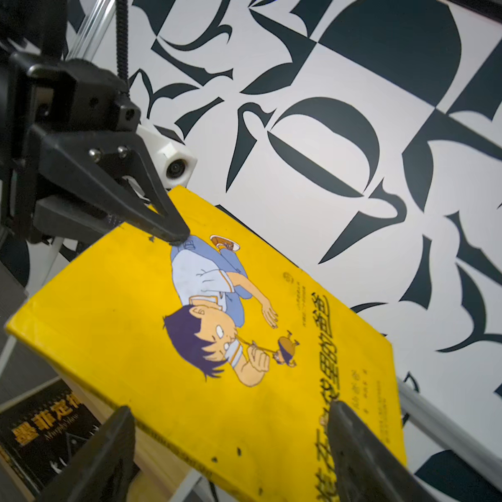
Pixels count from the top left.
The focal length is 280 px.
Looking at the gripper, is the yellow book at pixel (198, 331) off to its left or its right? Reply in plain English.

The lateral correction needed for the yellow book at pixel (198, 331) is to the left.

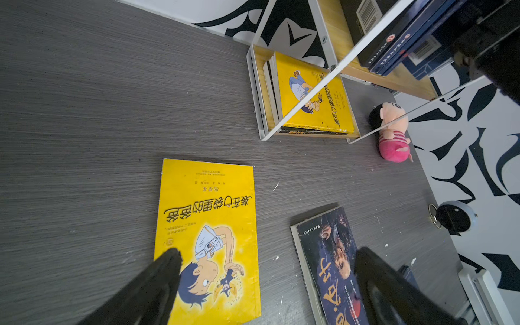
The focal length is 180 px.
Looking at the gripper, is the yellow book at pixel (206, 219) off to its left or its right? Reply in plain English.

The lateral correction needed for the yellow book at pixel (206, 219) is to the left.

